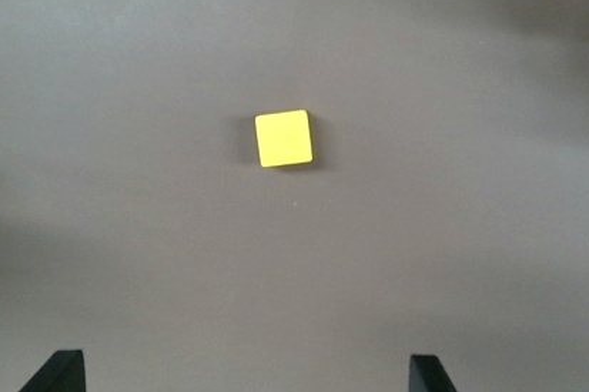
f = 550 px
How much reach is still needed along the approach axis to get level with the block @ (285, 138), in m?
0.376 metres
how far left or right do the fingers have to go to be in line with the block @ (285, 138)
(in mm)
Right 12 millimetres
